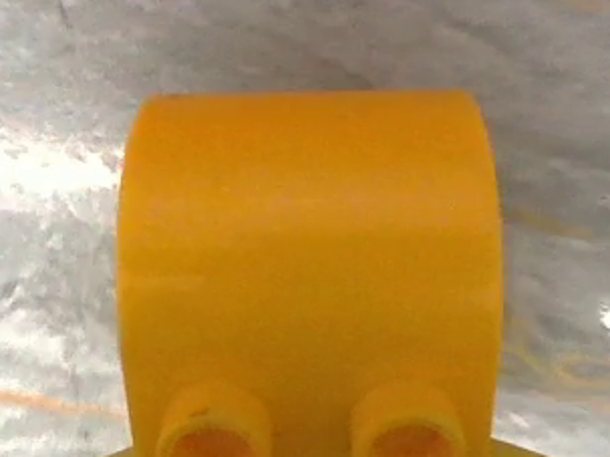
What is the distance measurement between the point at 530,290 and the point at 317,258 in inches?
1.90

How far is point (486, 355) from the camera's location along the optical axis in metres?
0.068

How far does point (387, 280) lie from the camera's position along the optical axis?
6.6cm

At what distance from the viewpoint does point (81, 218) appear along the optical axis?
104 mm

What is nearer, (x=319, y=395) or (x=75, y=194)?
(x=319, y=395)

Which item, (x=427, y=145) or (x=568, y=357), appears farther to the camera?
(x=568, y=357)

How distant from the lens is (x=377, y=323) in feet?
0.218

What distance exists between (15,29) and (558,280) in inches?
2.97

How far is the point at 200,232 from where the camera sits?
66 millimetres

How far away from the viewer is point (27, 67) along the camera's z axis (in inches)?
3.74

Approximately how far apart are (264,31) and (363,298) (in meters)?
0.040

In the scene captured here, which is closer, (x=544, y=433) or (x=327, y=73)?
(x=327, y=73)

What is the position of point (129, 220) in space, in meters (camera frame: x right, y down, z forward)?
(-0.015, -0.001, 0.066)

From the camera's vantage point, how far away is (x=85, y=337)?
0.112m

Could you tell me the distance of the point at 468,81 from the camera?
9.3 centimetres

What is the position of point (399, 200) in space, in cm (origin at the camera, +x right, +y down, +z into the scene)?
(0.8, -0.2, 6.7)

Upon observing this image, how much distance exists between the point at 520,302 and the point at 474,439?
38 mm

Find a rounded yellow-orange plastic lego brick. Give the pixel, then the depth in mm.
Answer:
(302, 286), 66 mm
